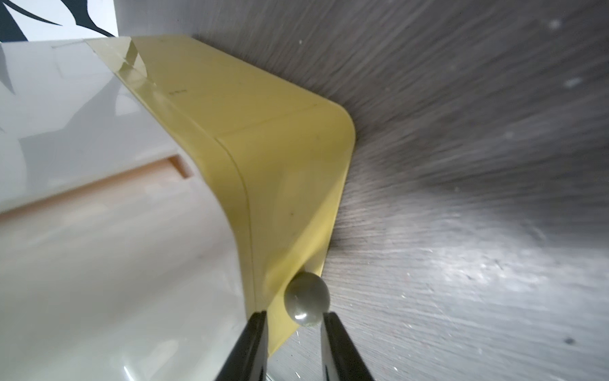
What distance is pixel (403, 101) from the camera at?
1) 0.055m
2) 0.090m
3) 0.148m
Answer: 2
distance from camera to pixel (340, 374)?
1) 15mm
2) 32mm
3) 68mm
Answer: 3
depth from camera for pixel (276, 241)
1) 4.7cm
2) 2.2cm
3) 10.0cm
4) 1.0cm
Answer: 3
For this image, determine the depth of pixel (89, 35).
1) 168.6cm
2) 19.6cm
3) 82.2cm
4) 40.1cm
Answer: 4
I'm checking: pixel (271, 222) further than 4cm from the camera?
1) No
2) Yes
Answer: 2
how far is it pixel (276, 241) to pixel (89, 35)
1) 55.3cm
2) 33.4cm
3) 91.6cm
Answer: 1
